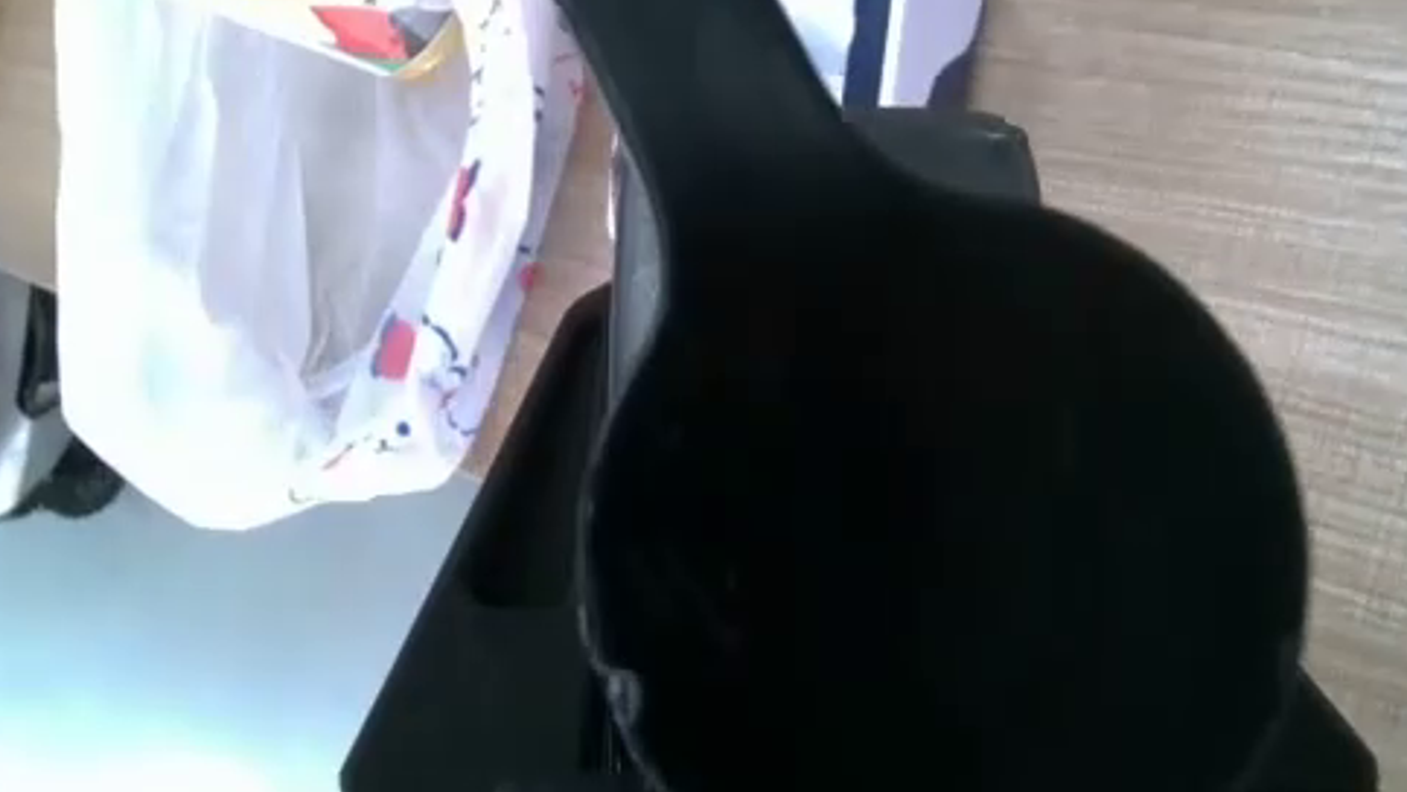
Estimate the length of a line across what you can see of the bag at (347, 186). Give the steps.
Physical size ≈ 20.5 cm
Edges: (62, 186), (554, 186)
Apparent size = 554 - 62 = 492 px
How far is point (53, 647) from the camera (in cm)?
184.5
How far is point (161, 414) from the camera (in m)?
0.394
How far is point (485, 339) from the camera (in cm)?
38.1
